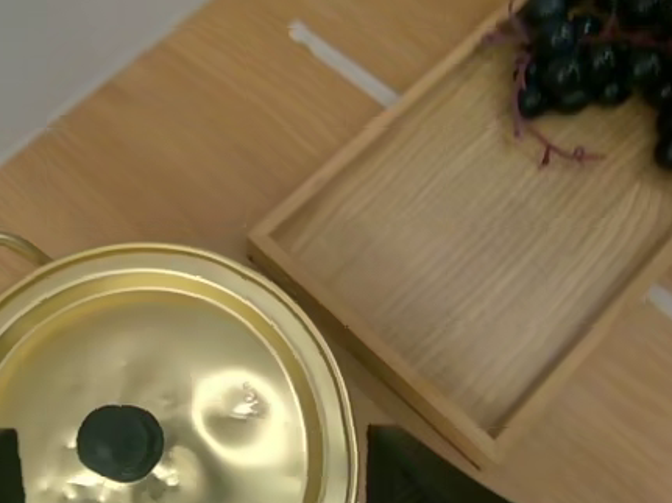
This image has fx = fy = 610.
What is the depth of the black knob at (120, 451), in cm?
21.1
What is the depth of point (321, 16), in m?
0.382
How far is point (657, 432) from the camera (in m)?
0.289
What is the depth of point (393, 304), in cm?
30.8
